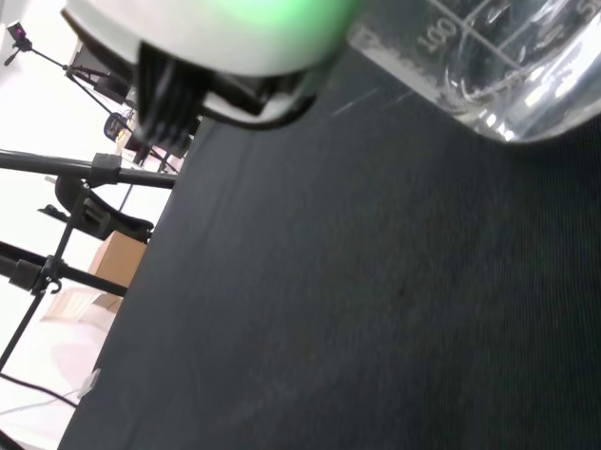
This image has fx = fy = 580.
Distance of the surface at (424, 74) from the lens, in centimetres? It's roughly 12.3 cm from the lens.
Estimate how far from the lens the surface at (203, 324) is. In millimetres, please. 297 mm, roughly.
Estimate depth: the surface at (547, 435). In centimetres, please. It's 9.5 cm away.
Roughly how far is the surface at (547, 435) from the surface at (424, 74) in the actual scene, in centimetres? roughly 7.3 cm
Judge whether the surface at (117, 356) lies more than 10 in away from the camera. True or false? true
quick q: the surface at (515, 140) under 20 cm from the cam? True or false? true
